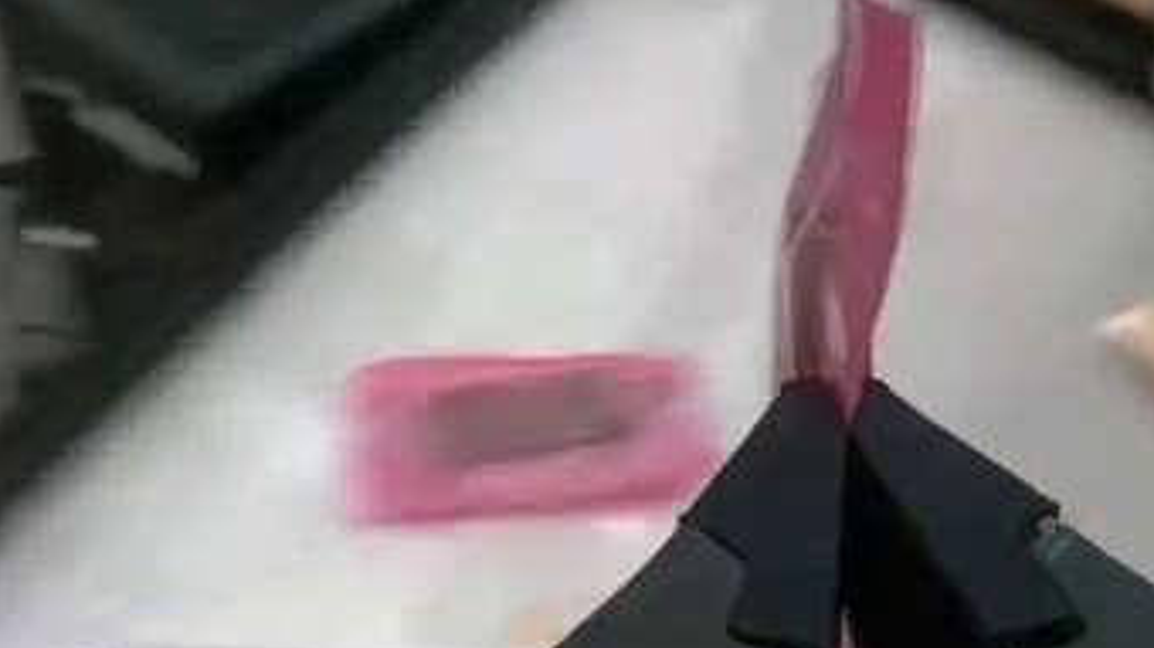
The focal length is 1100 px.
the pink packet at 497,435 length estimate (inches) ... 4
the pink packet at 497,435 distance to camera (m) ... 0.35
